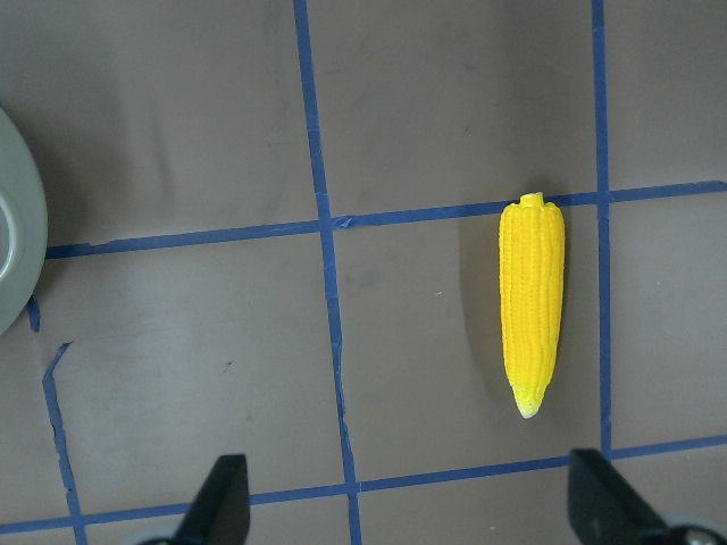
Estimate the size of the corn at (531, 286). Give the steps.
Physical size ~ 18.9 cm
Edge pixels: (531, 193), (531, 416)
Apparent size = 416 - 193 = 223 px
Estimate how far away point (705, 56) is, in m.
0.43
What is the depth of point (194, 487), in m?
0.47
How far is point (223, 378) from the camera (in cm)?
45.3
